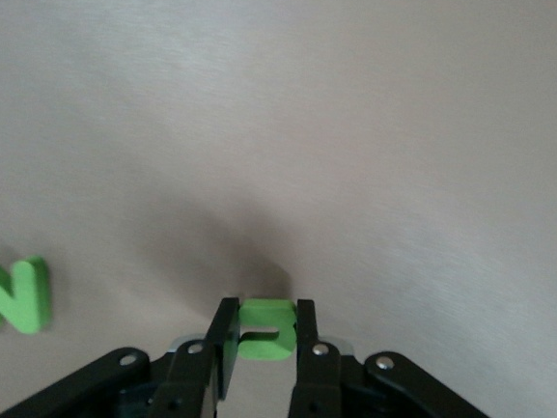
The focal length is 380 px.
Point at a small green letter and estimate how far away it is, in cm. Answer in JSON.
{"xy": [259, 312], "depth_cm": 15.3}
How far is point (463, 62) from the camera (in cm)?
16.4
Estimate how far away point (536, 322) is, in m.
0.180
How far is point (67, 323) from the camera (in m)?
0.164
